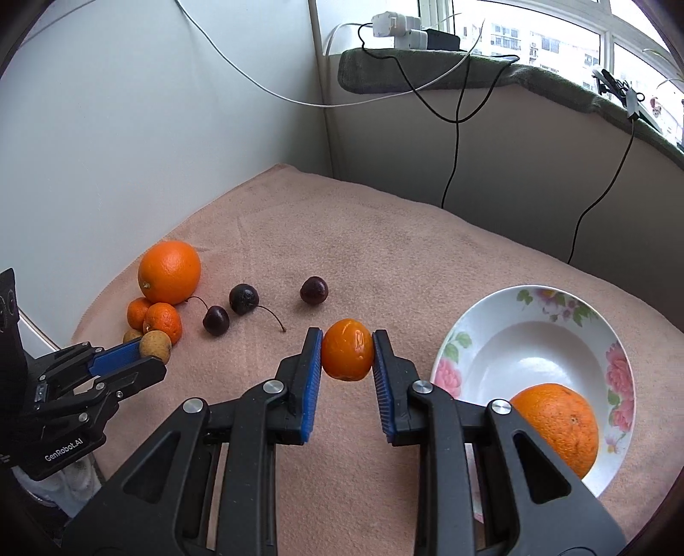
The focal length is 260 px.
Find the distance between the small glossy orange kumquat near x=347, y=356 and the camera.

4.2 inches.

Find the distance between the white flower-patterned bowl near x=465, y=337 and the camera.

6.2 inches.

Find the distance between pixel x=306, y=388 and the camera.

3.1 inches.

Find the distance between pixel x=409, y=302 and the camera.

8.4 inches.

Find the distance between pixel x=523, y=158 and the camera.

11.3 inches.

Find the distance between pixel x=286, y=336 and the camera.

8.1 inches.

